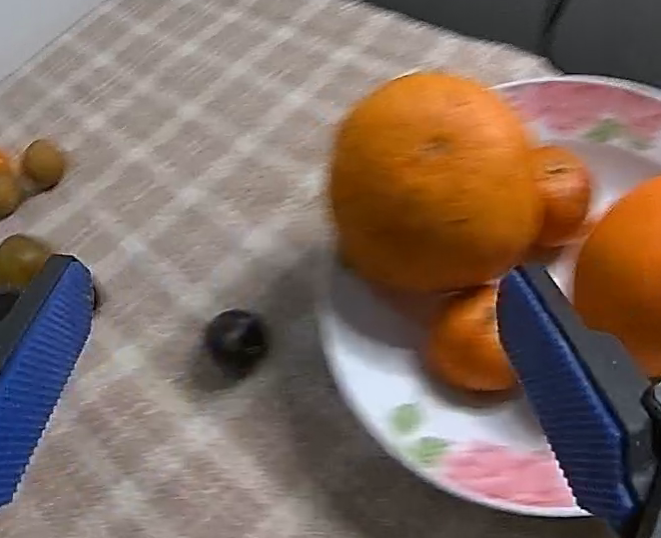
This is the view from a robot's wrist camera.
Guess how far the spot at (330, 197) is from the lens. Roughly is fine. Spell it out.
twenty centimetres

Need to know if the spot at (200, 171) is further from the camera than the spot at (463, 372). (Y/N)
Y

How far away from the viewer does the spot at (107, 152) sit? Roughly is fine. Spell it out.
thirty-three centimetres

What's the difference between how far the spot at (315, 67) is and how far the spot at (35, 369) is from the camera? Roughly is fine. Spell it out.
twenty-four centimetres

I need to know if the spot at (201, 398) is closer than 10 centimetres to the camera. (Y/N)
N

